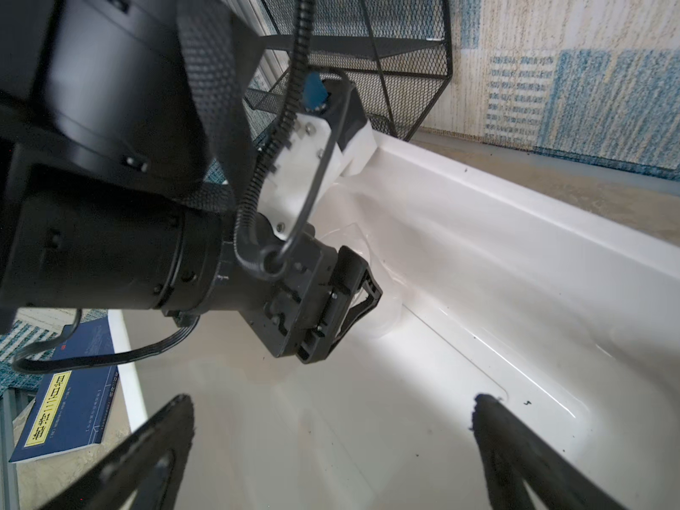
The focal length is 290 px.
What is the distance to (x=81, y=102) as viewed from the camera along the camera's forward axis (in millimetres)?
74

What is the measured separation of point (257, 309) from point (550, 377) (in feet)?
0.79

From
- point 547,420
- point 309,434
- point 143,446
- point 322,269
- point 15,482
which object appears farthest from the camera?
point 15,482

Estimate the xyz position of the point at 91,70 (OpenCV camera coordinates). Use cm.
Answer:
(-6.5, -4.5, 7.2)

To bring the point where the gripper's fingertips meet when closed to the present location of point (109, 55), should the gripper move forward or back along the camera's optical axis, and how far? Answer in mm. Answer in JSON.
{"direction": "back", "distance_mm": 23}

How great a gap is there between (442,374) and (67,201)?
0.948 feet

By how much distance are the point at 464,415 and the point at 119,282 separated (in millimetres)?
270

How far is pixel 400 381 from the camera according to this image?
0.933 feet

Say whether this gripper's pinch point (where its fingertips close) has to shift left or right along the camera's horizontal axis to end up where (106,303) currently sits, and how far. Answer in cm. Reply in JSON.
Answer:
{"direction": "left", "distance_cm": 8.6}

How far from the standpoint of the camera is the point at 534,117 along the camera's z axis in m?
0.36

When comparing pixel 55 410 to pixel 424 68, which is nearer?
pixel 424 68

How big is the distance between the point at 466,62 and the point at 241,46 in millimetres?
376

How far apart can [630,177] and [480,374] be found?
275mm

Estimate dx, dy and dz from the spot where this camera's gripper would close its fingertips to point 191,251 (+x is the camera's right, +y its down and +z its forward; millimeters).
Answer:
(-61, -51, 27)

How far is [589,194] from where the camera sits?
0.32 meters

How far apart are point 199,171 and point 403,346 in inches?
10.14

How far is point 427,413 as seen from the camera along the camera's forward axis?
0.26 m

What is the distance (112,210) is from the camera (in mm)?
101

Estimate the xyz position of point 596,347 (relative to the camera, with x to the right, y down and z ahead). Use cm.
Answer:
(14.8, 5.0, 16.9)

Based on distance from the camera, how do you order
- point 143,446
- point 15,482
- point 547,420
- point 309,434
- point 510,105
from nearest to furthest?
1. point 143,446
2. point 547,420
3. point 309,434
4. point 510,105
5. point 15,482

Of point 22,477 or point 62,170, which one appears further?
point 22,477

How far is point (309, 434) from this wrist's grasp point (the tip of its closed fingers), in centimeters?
23.0

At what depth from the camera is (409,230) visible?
0.26 meters

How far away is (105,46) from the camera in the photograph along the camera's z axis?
71 mm

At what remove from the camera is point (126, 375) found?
0.600 ft

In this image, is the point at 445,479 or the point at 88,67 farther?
the point at 445,479

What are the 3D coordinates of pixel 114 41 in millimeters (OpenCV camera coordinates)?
(-57, -51, 71)
